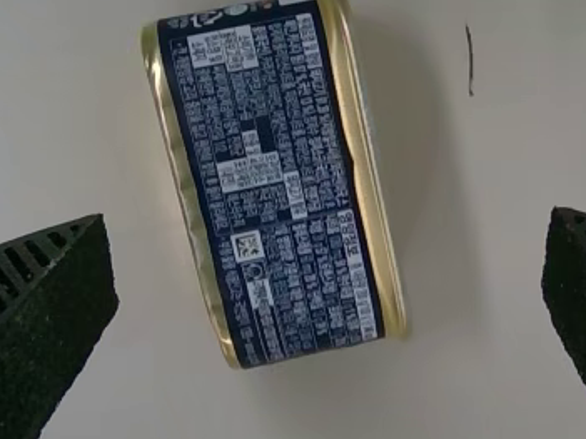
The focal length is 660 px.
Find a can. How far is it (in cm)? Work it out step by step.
Location: (257, 89)
Edge pixels: (240, 3), (315, 351)
Size in the image = √((315 - 240)² + (351 - 3)²) = 356 px
True size ≈ 9.1 cm
Depth = focal length × true size / size in the image = 660 × 9.1 / 356 = 16.9 cm
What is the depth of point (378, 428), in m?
0.234
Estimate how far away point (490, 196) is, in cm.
23.0
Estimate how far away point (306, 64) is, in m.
0.159
